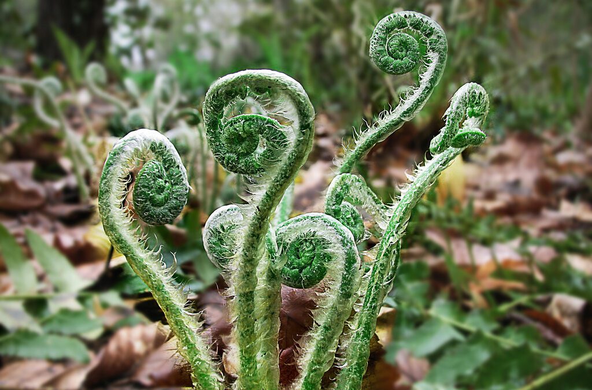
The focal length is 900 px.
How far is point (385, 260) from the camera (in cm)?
33.3
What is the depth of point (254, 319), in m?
0.336
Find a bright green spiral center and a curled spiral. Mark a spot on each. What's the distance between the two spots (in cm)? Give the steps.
Bright green spiral center: pixel (159, 191), depth ≈ 32.5 cm
Curled spiral: pixel (402, 61), depth ≈ 33.6 cm
Gap in the image plane ≈ 10.1 cm
Depth gap = 33.6 − 32.5 = 1.1 cm
Total distance = √(gap in the image plane² + depth gap²) = √(10.1² + 1.1²) = 10.2 cm
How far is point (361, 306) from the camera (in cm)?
33.8
